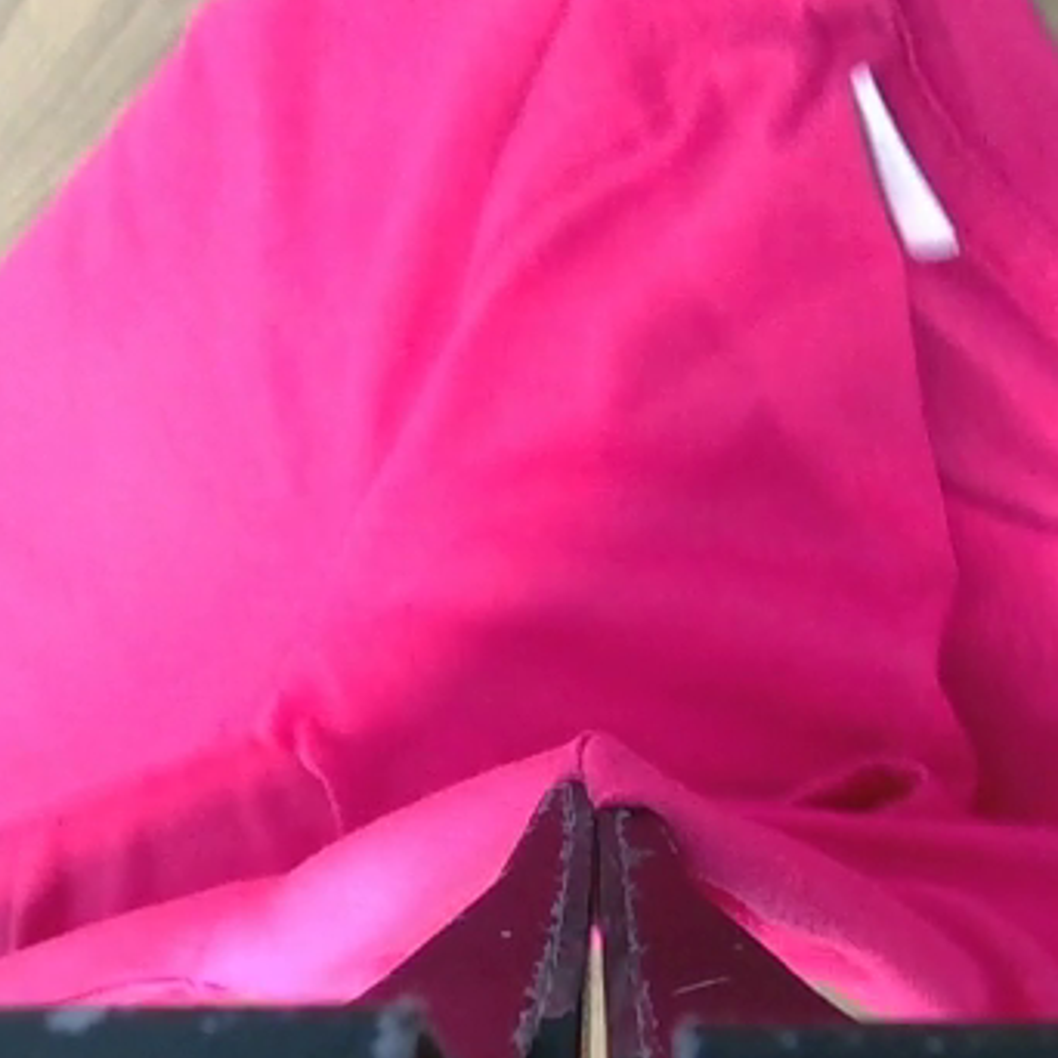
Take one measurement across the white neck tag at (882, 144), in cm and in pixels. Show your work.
Actual span ~ 3.0 cm
Edge pixels: (851, 81), (941, 261)
Apparent span = sqrt((941 - 851)**2 + (261 - 81)**2) = 201 px
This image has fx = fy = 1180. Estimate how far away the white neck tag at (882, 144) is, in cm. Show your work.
Distance from the camera = focal length * actual span / apparent span = 1180 * 3.0 / 201 = 17.6 cm
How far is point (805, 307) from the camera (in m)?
0.20
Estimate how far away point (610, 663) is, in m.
0.23
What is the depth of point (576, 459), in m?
0.22
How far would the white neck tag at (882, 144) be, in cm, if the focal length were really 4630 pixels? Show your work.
Distance from the camera = focal length * actual span / apparent span = 4630 * 3.0 / 201 = 69.1 cm
